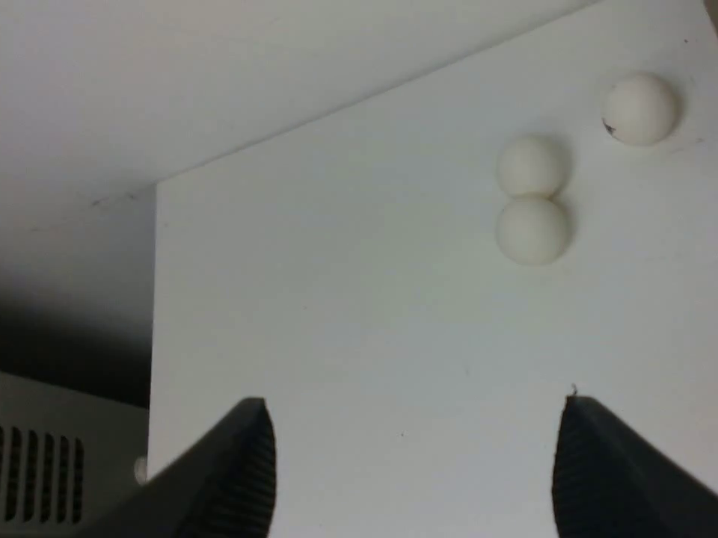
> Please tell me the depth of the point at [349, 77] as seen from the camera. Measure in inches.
19.4
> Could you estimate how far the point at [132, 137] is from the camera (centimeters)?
52.5
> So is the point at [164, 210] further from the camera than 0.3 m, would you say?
Yes
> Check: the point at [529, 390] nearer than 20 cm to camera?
No
